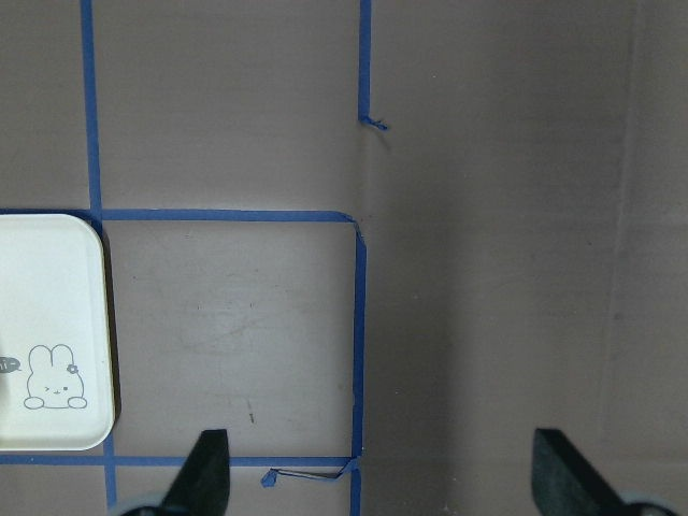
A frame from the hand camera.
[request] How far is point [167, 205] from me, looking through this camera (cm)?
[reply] roughly 45.1 cm
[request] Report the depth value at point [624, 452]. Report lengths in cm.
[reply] roughly 49.3 cm
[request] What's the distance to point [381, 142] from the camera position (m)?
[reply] roughly 0.446 m
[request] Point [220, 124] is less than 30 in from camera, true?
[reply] yes
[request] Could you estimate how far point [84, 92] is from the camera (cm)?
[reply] roughly 43.5 cm
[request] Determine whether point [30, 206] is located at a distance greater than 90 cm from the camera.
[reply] no
